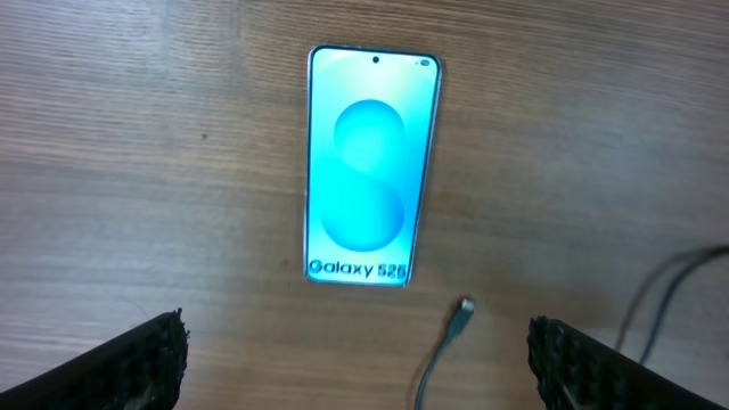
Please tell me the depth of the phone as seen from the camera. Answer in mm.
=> Approx. 198 mm.
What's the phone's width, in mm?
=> Approx. 69 mm.
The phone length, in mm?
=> Approx. 144 mm.
